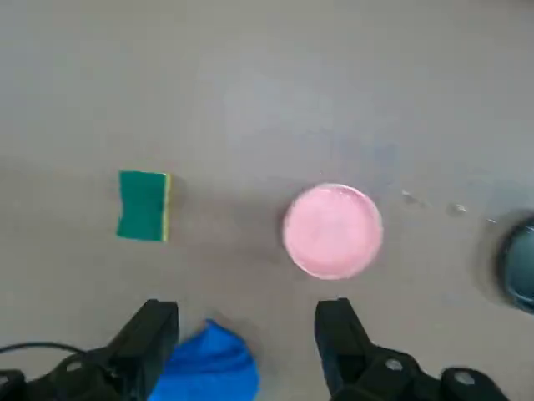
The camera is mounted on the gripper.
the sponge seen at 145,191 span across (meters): 0.06
